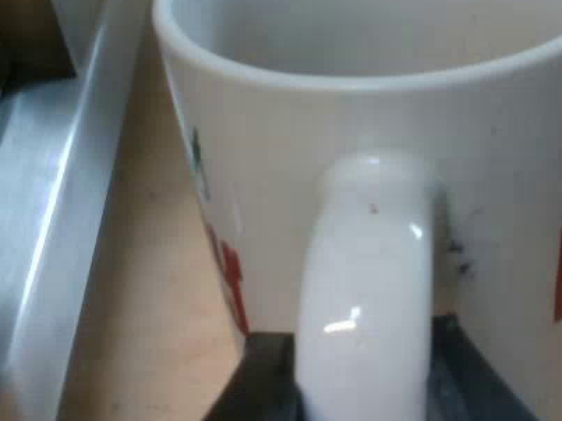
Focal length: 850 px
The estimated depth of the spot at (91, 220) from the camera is 26.4 centimetres.
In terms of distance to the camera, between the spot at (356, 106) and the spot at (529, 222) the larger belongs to the spot at (529, 222).
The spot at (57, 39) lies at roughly 27.3 centimetres from the camera.
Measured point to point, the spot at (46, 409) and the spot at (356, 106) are 13.9 centimetres apart.
